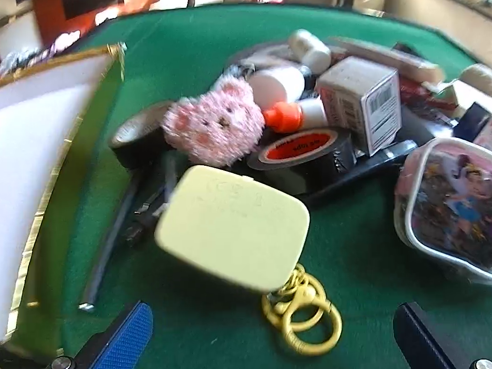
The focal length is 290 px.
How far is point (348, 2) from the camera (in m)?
1.43
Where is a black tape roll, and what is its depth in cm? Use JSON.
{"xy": [303, 163], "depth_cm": 14.1}
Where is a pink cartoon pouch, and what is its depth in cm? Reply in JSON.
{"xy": [466, 208], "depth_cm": 12.5}
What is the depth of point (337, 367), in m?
0.12
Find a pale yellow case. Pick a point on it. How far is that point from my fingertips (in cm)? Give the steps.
Where the fingertips would meet: pixel (272, 302), depth ~ 13.1 cm
Pale yellow case: pixel (243, 231), depth ~ 11.9 cm
Ahead = object depth - fingertip depth = 11.9 - 13.1 = -1.2 cm
Right of the fingertips ~ -1.2 cm
Down from the fingertips ~ -3.3 cm
Total distance = sqrt(ahead**2 + right**2 + down**2) = sqrt((-1.2)**2 + (-1.2)**2 + (-3.3)**2) = 3.7 cm
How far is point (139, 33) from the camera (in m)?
0.39
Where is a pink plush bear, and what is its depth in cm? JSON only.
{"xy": [217, 126], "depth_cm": 15.2}
